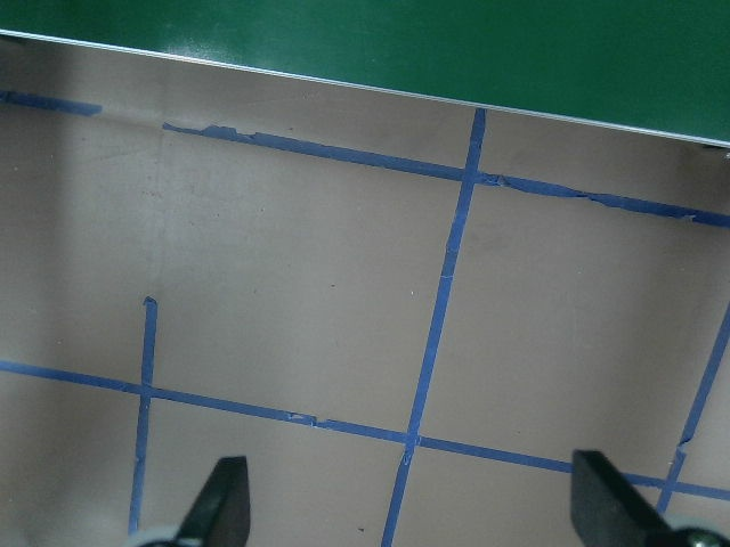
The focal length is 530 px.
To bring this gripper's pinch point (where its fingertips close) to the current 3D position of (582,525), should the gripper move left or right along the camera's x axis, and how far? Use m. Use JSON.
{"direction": "right", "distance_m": 0.044}

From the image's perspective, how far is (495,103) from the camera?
0.341m

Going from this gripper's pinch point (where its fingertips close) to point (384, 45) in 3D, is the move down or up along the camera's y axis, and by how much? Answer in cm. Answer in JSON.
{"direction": "up", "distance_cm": 20.3}

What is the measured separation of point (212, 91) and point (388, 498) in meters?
0.390

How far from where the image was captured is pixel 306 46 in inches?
13.35

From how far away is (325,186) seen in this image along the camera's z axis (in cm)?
43.2

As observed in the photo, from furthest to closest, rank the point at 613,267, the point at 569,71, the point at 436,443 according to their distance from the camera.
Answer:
the point at 436,443, the point at 613,267, the point at 569,71

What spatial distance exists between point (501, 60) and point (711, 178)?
21.0 cm

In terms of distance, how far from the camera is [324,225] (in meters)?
0.440

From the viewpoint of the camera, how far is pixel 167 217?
44.5 cm

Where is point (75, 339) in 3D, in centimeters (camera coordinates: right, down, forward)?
(-26.1, 5.9, 47.4)

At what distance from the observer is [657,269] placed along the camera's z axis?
0.434 meters

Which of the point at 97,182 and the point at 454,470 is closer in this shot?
the point at 97,182

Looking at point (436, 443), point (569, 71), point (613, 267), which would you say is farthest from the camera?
point (436, 443)

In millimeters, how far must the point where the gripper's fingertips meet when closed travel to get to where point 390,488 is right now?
363

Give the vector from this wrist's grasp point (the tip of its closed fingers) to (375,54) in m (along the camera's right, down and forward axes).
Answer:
(-0.006, -0.198, 0.178)

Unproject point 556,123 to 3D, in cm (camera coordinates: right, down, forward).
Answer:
(14.6, -11.7, 41.2)

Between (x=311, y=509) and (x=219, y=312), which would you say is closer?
(x=219, y=312)

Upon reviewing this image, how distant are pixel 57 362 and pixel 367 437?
0.290 m

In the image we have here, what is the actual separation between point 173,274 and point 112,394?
0.437 ft

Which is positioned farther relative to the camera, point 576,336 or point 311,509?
point 311,509

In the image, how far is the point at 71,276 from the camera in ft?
1.512

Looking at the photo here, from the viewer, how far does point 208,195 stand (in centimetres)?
43.8

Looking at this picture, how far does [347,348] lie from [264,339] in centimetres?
7.4

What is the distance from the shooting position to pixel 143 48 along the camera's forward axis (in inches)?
13.52

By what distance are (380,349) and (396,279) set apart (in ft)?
0.210

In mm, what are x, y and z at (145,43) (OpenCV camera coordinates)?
(-144, -149, 342)
